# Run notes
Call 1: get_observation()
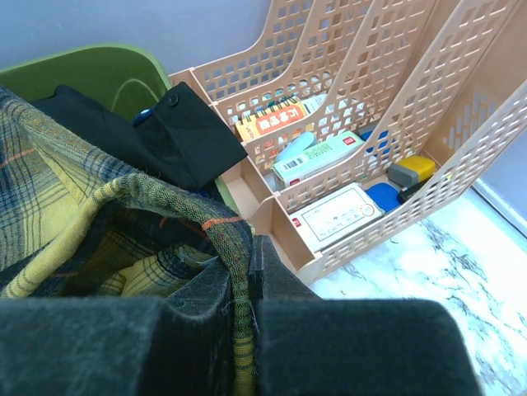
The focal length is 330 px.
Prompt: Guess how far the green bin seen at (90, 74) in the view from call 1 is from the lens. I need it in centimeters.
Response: 37.5 centimeters.

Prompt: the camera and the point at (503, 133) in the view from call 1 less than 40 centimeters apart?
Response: Yes.

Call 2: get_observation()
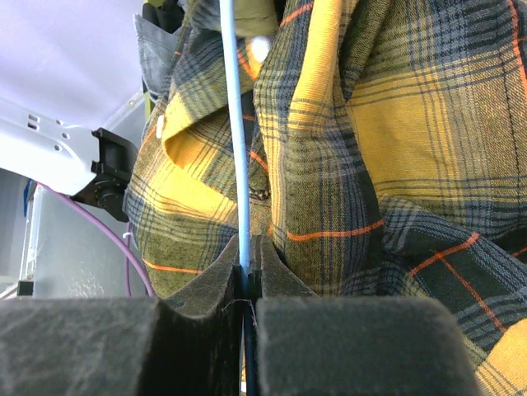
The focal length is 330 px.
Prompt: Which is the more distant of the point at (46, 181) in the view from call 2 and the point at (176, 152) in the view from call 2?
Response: The point at (46, 181) in the view from call 2.

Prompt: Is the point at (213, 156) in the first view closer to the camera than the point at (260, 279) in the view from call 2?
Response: No.

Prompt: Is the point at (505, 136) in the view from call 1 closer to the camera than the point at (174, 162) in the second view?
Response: No.

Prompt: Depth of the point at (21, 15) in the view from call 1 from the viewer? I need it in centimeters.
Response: 34.9 centimeters.

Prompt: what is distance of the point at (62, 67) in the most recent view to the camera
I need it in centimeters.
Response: 56.5 centimeters.

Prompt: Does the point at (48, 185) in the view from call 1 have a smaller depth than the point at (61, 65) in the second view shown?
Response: Yes.

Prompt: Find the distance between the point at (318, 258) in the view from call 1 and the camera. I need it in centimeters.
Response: 31.4 centimeters.

